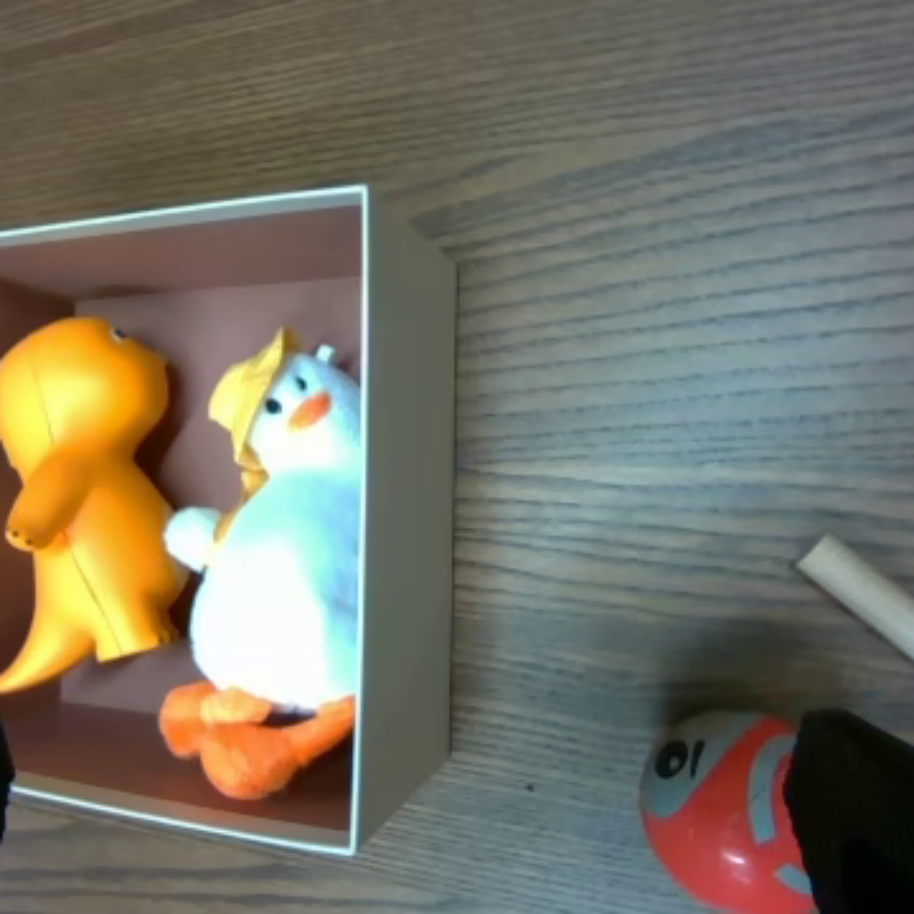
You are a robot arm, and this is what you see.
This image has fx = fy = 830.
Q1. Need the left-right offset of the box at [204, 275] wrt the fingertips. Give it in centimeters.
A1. left: 7.6

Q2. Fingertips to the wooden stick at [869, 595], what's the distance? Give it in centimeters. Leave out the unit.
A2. 21.6

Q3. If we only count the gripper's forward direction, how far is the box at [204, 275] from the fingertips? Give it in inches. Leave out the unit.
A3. 10.4

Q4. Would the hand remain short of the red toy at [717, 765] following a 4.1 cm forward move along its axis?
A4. Yes.

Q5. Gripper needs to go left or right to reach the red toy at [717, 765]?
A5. right

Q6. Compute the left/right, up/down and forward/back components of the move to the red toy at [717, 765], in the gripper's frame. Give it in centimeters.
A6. right: 9.3, down: 10.5, forward: 10.3

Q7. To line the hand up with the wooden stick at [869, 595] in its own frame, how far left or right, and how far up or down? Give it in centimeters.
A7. right: 14.7, down: 7.3

